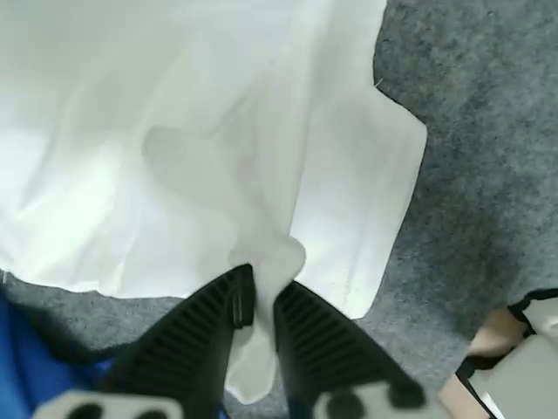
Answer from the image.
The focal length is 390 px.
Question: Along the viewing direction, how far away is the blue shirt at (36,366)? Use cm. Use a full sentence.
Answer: The range from the camera to the blue shirt at (36,366) is 17.7 cm.

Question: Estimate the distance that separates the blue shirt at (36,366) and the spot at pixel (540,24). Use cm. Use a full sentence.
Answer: The segment joining the blue shirt at (36,366) and the spot at pixel (540,24) has a length of 26.0 cm.

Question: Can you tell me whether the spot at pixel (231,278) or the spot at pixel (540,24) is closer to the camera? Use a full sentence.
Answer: Looking at the spot at pixel (231,278) and the spot at pixel (540,24), the camera sits closer to the spot at pixel (231,278).

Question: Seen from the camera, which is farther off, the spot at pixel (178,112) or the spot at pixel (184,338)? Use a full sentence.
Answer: Of the spot at pixel (178,112) and the spot at pixel (184,338), the one farther from the camera is the spot at pixel (178,112).

